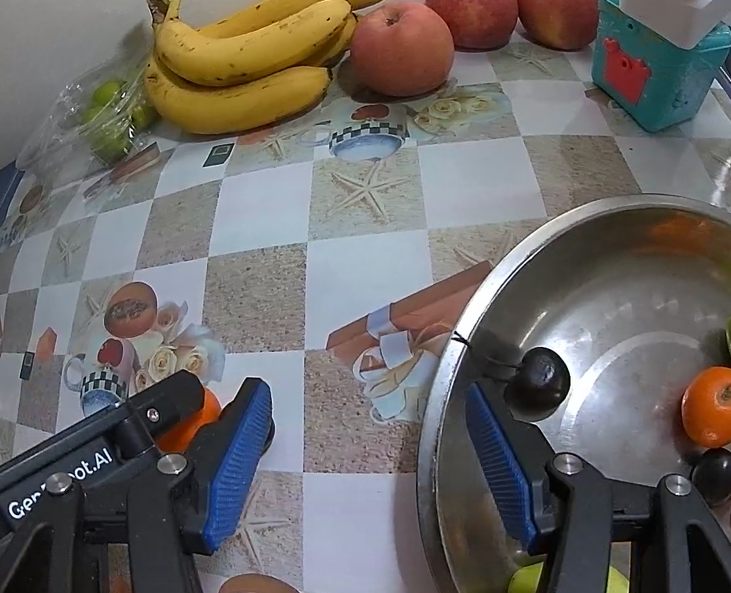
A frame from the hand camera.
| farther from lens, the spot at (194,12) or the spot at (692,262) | the spot at (194,12) |
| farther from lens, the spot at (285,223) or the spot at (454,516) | the spot at (285,223) |
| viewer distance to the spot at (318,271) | 21.9 cm |
